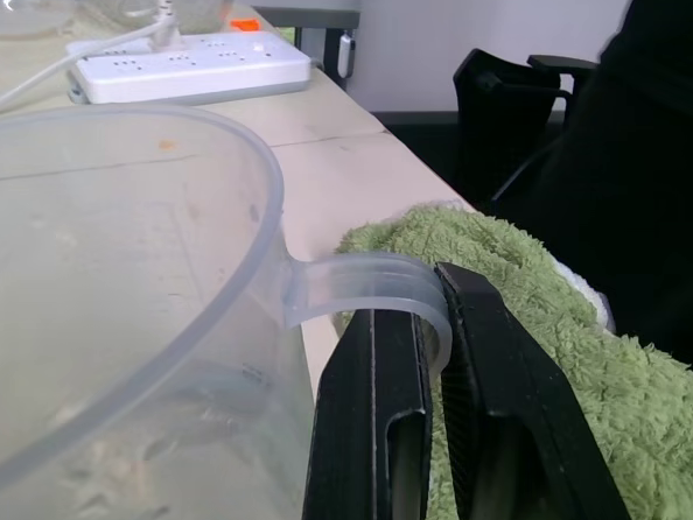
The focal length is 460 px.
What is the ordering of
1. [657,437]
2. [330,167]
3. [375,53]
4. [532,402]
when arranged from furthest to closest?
1. [375,53]
2. [330,167]
3. [657,437]
4. [532,402]

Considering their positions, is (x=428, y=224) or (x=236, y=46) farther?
(x=236, y=46)

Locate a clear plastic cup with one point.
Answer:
[110,279]

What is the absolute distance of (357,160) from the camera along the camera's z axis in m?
0.34

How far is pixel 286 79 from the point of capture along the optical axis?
1.338ft

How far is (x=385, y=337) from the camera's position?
70 mm

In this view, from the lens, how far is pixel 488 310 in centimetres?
7.5

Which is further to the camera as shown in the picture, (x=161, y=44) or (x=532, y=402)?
(x=161, y=44)

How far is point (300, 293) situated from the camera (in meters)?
0.08

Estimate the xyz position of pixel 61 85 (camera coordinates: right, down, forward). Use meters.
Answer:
(-0.219, -0.134, 0.352)

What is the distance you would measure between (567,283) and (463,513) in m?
0.14

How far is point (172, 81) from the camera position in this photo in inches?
13.99

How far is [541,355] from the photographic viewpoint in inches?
2.68

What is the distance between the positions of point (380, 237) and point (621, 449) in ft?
0.40

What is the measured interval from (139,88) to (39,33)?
18.1 cm

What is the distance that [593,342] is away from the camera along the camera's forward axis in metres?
0.15

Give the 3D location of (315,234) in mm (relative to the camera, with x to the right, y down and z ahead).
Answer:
(-16, -14, 249)

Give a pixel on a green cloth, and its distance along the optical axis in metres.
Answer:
(531, 279), 0.187 metres

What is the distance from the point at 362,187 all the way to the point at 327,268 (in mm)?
232
